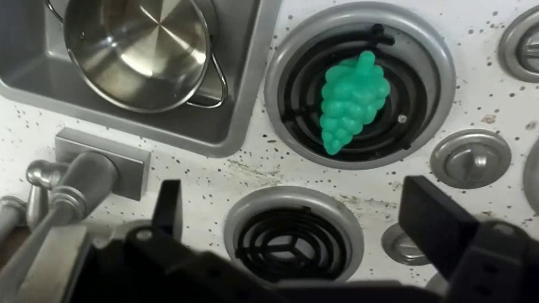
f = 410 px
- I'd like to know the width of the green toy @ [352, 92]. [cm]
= 5.7
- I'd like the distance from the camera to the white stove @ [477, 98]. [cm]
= 29.3
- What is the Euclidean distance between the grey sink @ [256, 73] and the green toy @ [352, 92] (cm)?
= 8.8
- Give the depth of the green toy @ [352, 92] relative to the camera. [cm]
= 26.1
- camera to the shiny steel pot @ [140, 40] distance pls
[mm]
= 380
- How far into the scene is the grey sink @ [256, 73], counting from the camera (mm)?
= 324
